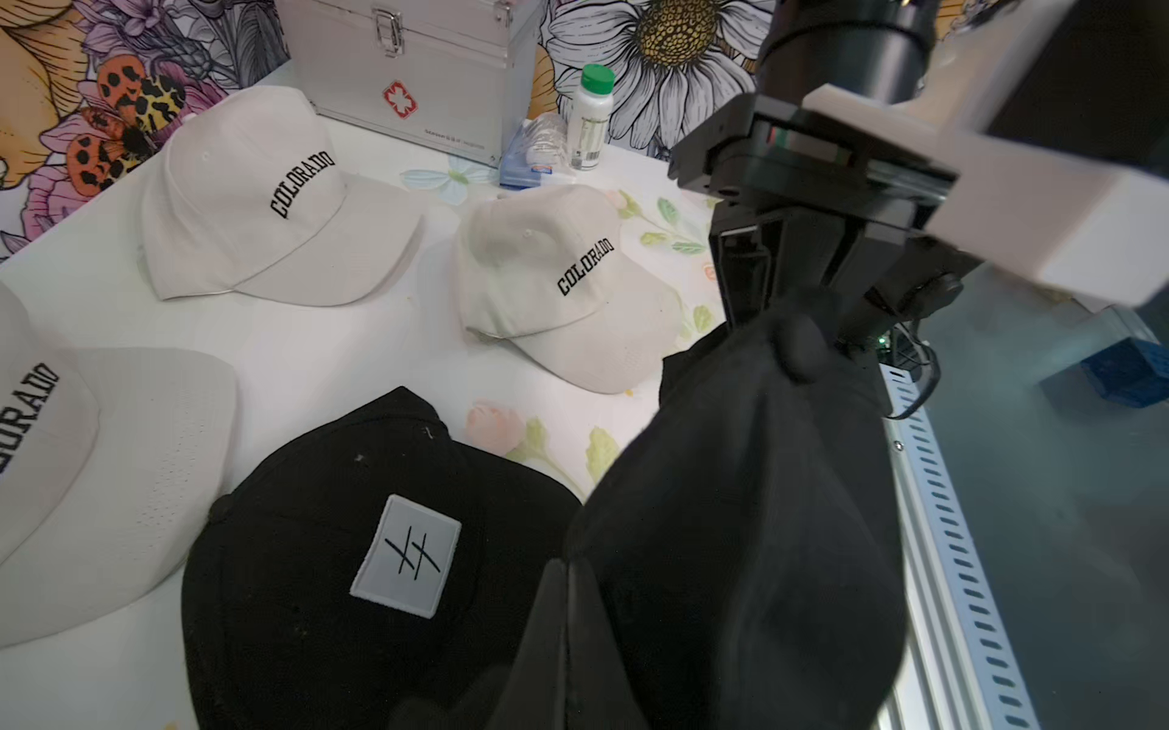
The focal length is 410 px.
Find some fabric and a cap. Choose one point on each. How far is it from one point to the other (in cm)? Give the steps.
Fabric: at (302, 655), depth ~ 19.5 cm
Cap: at (257, 219), depth ~ 36.3 cm
Offset across the image ~ 28.8 cm
Depth offset = 36.3 - 19.5 = 16.8 cm
Total distance = sqrt(offset across the image**2 + depth offset**2) = sqrt(28.8**2 + 16.8**2) = 33.3 cm
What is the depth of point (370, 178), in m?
0.47
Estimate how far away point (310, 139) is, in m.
0.40
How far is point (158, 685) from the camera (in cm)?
22.5
